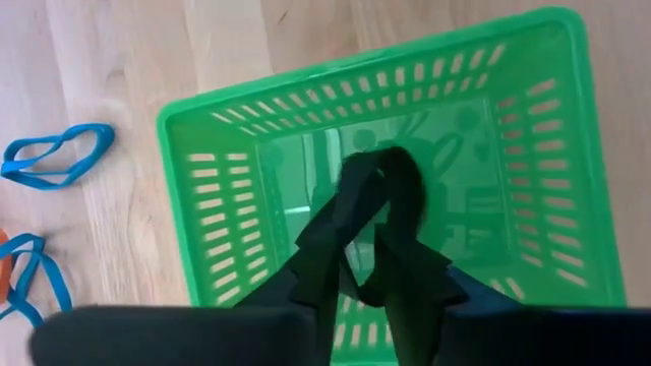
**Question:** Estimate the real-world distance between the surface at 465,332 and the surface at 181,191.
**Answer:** 11.5 centimeters.

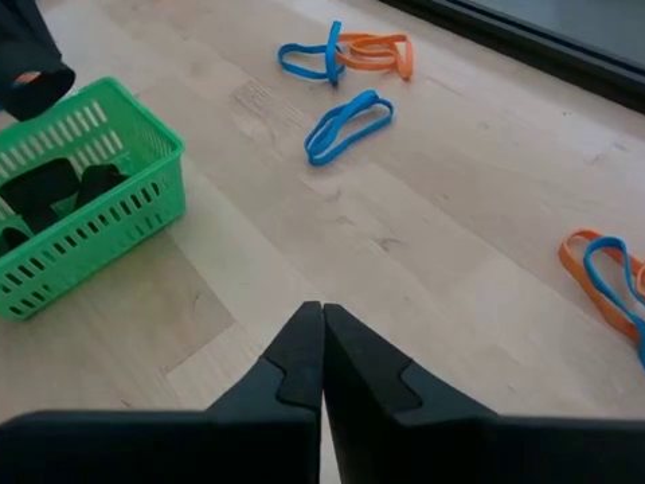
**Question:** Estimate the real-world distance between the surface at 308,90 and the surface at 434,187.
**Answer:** 14.2 centimeters.

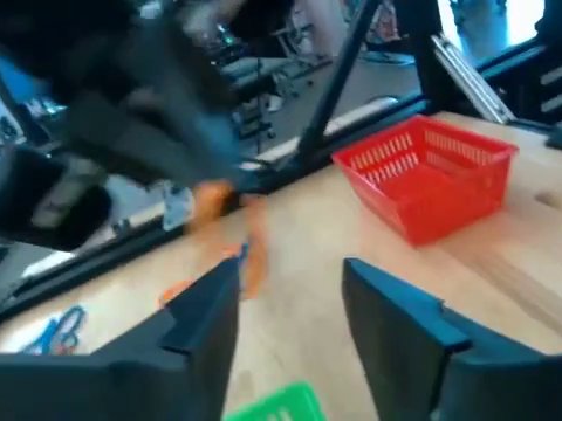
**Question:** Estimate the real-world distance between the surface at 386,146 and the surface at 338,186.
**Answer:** 7.9 centimeters.

